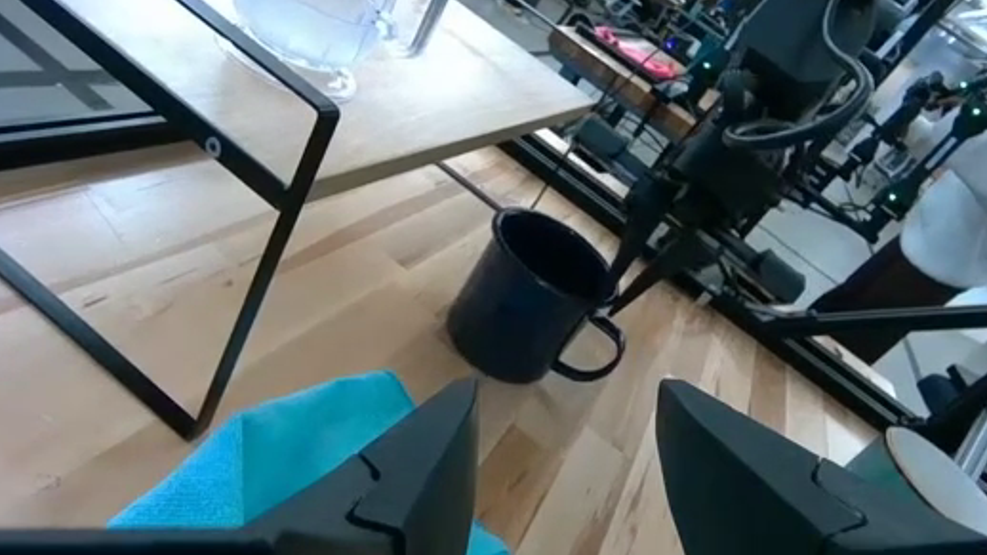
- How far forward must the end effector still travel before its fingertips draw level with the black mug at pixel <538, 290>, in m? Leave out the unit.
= 0.269
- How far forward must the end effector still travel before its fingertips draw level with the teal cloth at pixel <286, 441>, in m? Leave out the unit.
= 0.159
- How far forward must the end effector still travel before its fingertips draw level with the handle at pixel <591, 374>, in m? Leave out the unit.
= 0.348
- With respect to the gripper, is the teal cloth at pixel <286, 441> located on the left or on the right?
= left
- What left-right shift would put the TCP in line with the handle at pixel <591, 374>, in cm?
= right by 4.4
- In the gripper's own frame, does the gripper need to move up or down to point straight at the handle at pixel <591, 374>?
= down
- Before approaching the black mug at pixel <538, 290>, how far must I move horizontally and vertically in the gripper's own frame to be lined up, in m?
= left by 0.001; down by 0.069
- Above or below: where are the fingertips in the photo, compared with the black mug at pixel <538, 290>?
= below
